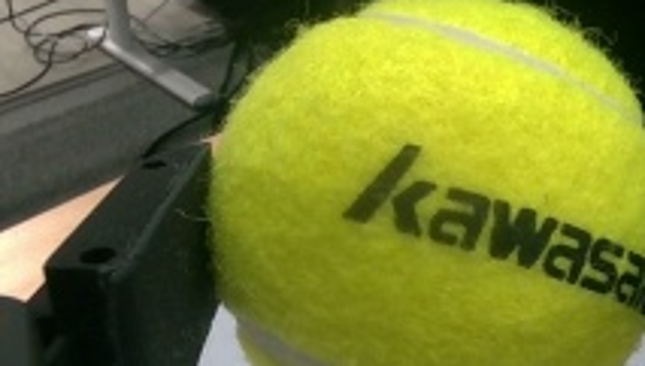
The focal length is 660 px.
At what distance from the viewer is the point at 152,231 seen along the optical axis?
7.8 cm

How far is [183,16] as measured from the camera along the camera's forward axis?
2306 mm

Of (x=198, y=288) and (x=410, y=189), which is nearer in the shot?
(x=410, y=189)

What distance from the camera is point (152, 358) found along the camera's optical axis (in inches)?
3.05

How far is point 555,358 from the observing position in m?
0.066

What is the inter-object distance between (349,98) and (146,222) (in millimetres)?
30

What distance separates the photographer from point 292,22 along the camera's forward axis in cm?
190.3

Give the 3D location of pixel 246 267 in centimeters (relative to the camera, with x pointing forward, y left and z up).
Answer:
(7.5, 0.8, -1.0)

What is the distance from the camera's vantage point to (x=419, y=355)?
66 millimetres

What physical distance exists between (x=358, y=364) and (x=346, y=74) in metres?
0.030

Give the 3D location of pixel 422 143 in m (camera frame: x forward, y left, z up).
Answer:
(0.063, -0.010, 0.004)

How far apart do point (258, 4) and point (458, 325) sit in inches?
77.63

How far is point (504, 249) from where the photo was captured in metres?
0.063

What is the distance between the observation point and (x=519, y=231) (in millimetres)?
62

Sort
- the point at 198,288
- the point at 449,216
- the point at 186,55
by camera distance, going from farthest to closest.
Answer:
the point at 186,55 > the point at 198,288 > the point at 449,216

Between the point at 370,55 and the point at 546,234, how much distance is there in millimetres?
25

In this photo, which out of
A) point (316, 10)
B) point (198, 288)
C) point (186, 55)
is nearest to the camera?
point (198, 288)

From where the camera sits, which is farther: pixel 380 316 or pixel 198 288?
pixel 198 288

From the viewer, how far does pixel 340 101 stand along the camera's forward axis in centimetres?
6.7

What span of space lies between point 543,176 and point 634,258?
0.016 m

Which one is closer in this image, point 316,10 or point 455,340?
point 455,340

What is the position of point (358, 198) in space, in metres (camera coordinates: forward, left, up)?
(0.065, -0.004, -0.002)
